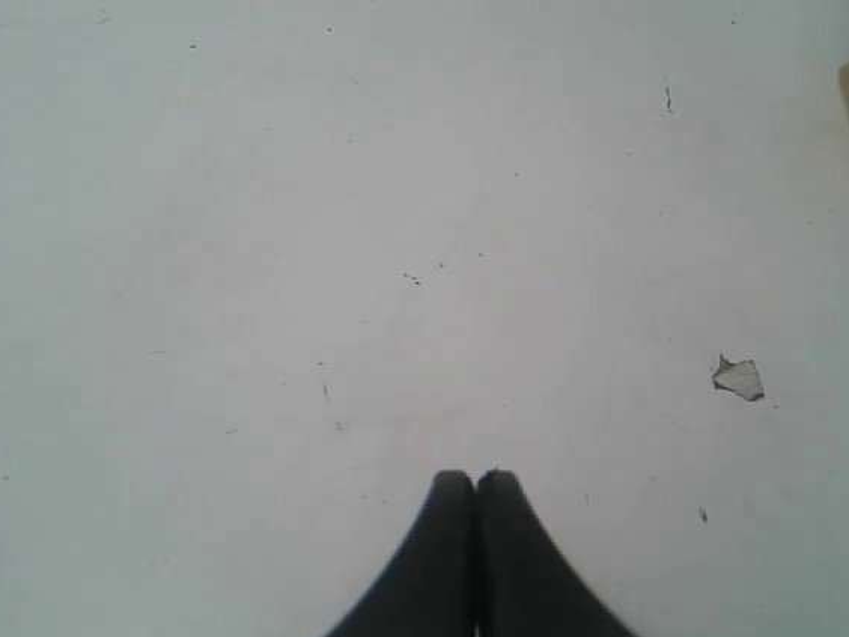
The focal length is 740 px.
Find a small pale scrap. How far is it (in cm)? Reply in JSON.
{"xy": [739, 377], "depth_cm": 29.8}
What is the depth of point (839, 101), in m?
0.462
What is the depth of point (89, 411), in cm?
24.5
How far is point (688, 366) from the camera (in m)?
0.298
